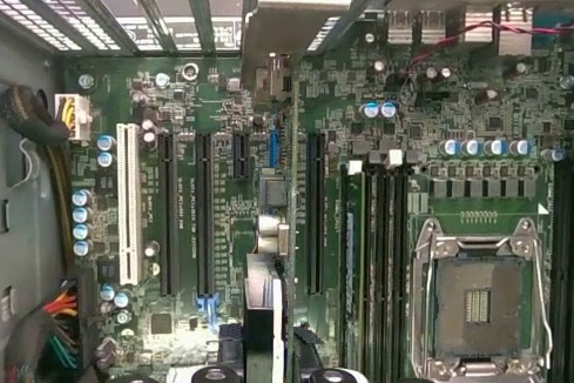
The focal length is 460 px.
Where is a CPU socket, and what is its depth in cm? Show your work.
Location: (478, 328)
Opposite edges: (409, 306), (543, 304)
Size in the image = √((543 − 409)² + (306 − 304)²) = 134 px
Physical size ≈ 8.0 cm
Depth = focal length × physical size / size in the image = 460 × 8.0 / 134 = 27.5 cm
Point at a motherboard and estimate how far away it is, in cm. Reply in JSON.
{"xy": [416, 196], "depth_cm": 26.2}
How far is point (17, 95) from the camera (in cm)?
19.4
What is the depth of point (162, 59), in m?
0.254
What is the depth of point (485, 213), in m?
0.263
